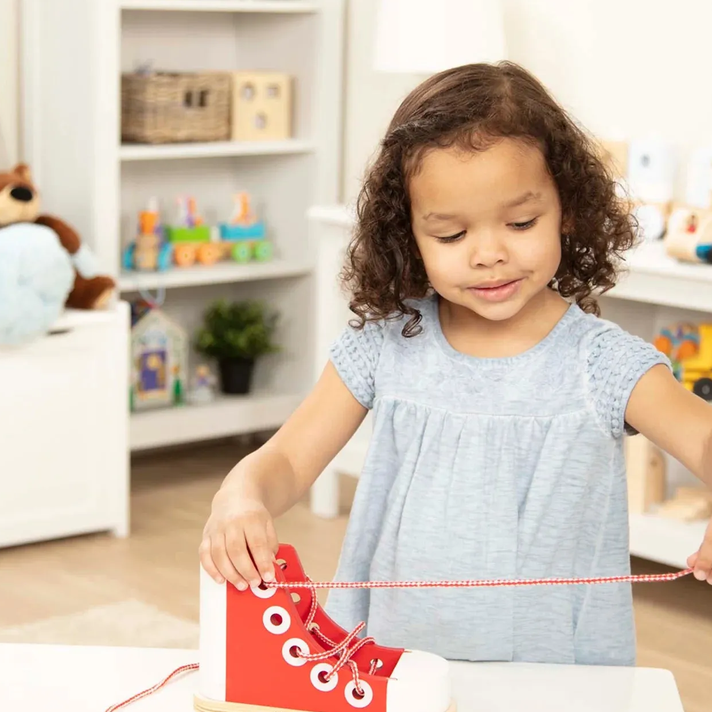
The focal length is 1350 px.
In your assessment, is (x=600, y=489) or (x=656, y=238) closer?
(x=600, y=489)

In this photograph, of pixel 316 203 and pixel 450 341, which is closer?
pixel 450 341

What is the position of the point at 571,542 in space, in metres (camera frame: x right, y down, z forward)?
(0.20, 0.18, 1.28)

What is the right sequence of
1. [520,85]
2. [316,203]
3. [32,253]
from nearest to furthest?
[520,85]
[32,253]
[316,203]

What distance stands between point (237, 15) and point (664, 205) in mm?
1438

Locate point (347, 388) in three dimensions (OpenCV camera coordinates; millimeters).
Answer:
(-8, 31, 1308)

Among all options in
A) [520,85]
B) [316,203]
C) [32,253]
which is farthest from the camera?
[316,203]

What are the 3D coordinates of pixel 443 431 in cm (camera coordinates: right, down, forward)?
(8, 7, 127)

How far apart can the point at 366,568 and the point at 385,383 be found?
0.63ft

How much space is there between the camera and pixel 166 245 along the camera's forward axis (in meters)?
3.44

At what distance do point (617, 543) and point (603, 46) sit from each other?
1934 millimetres

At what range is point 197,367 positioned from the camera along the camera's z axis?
3.72m

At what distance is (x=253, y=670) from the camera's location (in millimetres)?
997

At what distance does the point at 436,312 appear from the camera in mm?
1340

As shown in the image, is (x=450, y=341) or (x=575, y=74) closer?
(x=450, y=341)

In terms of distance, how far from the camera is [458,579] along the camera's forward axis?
1265 mm

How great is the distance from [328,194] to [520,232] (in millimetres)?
2432

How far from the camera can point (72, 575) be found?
2.77 meters

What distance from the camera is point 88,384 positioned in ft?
9.63

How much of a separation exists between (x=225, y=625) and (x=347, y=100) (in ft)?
8.96

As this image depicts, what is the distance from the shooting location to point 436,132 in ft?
3.84

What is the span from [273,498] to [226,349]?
250 cm

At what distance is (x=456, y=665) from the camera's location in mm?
1108
